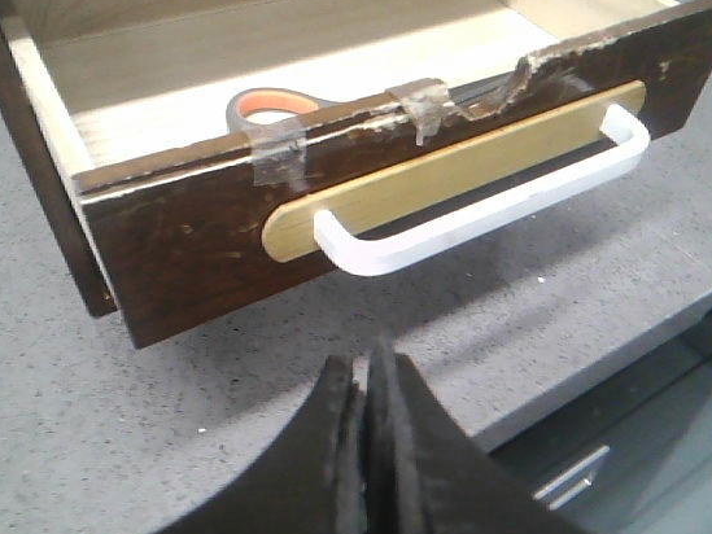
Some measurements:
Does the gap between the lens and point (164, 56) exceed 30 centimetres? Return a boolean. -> True
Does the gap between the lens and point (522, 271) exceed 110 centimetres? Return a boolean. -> False
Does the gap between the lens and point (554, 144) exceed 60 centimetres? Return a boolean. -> False
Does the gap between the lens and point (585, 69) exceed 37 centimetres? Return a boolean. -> False
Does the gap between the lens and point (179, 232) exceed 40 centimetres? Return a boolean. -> False
